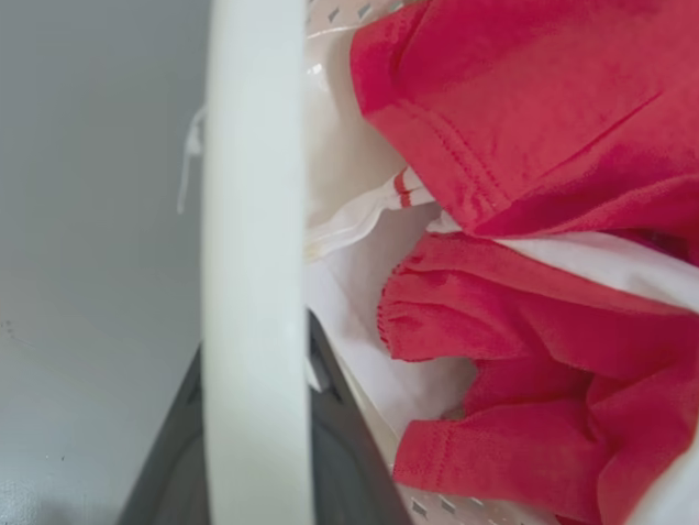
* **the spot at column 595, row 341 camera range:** 180 millimetres
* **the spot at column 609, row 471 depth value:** 174 millimetres
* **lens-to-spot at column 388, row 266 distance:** 201 millimetres
